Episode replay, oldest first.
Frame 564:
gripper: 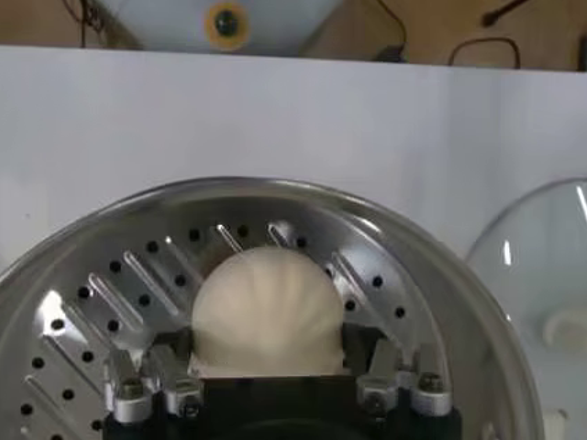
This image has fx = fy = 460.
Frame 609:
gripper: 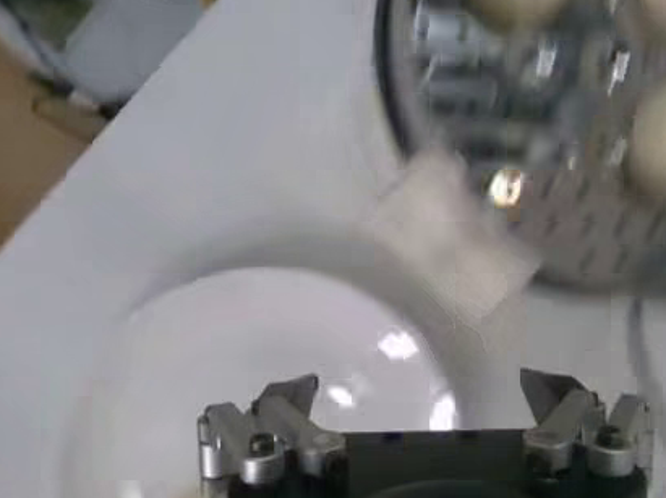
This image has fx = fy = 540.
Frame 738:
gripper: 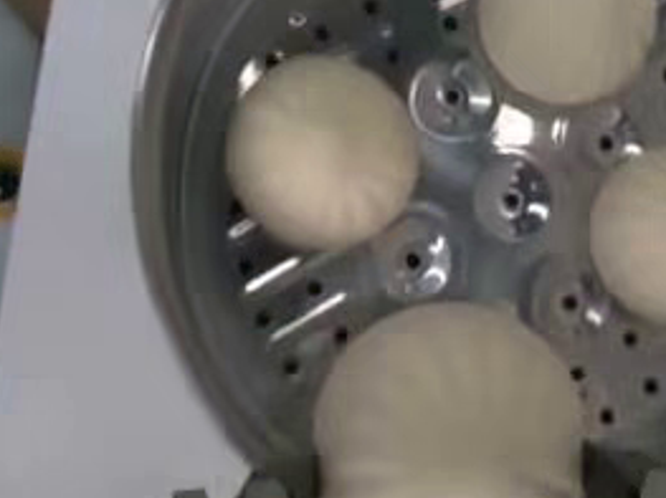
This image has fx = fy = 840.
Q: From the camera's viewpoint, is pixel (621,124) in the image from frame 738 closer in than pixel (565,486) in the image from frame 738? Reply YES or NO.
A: NO
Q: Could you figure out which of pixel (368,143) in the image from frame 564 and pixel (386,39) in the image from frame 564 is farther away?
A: pixel (386,39) in the image from frame 564
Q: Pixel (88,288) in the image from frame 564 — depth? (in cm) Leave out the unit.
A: 24.5
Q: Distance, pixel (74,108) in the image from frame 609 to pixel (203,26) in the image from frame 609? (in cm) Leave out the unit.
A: 76.9
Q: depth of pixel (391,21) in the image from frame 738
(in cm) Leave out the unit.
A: 36.9
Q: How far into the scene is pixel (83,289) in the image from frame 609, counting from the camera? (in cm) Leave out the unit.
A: 44.8
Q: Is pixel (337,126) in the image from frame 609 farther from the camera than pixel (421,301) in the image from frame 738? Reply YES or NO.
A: YES
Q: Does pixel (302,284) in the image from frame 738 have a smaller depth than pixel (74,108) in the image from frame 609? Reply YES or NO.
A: YES
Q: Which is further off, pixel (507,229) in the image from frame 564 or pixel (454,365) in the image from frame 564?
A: pixel (507,229) in the image from frame 564
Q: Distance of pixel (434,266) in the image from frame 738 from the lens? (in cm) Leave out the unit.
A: 35.9
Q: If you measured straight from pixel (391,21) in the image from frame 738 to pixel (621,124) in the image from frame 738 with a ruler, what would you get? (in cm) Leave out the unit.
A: 11.2
